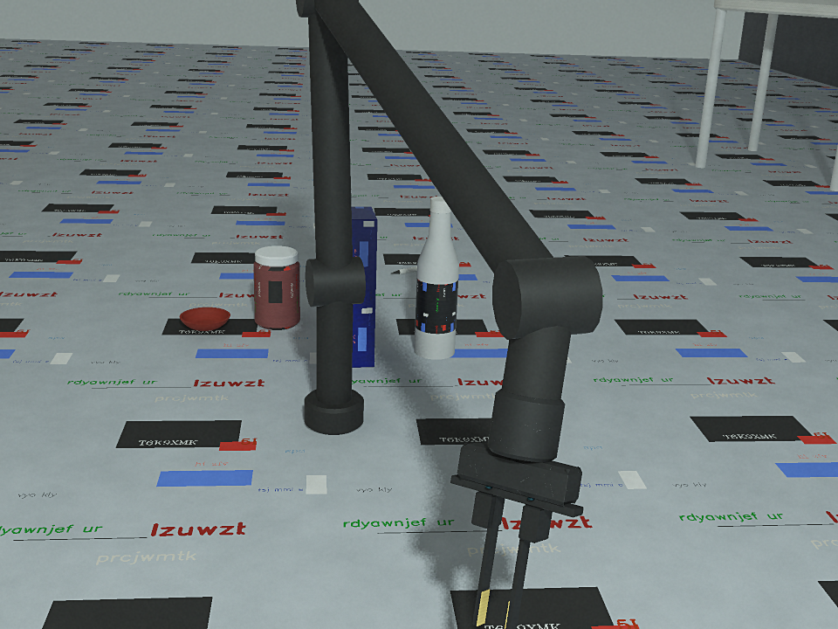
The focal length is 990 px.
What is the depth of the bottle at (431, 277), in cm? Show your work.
Actual span ≈ 5.7 cm
Endpoints: (417, 277), (457, 279)
Apparent span = √((457 − 417)² + (279 − 277)²) = 40 px
Depth = focal length × actual span / apparent span = 990 × 5.7 / 40 = 141.1 cm
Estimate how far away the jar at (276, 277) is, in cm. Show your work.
Actual span ≈ 12.8 cm
Endpoints: (276, 245), (276, 329)
Apparent span = 329 − 245 = 84 px
Depth = focal length × actual span / apparent span = 990 × 12.8 / 84 = 150.9 cm
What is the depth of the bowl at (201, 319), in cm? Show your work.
Actual span ≈ 7.1 cm
Endpoints: (181, 319), (228, 319)
Apparent span = 228 − 181 = 47 px
Depth = focal length × actual span / apparent span = 990 × 7.1 / 47 = 149.6 cm
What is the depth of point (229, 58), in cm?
500.3
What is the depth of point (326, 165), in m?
1.13
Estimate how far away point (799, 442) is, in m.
1.24
